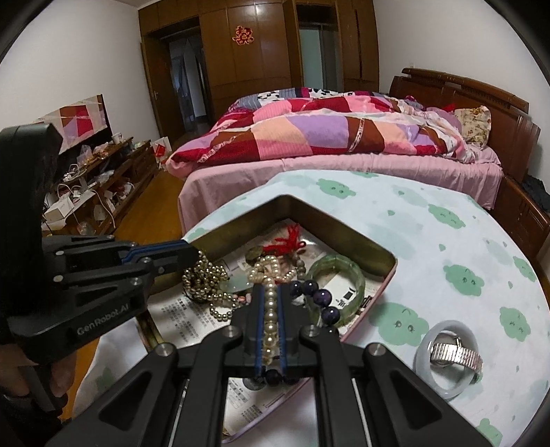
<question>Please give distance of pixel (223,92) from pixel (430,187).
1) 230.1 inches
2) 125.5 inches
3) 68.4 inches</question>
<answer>2)</answer>
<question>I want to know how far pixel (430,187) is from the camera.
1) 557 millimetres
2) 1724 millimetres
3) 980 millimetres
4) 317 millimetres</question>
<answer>4)</answer>
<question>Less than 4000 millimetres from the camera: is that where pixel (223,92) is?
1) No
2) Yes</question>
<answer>2)</answer>
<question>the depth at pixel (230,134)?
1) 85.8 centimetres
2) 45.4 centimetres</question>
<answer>1)</answer>
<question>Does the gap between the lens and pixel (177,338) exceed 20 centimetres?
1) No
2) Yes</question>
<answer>1)</answer>
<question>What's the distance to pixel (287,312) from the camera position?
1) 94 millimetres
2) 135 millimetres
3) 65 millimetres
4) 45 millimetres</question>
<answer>1)</answer>
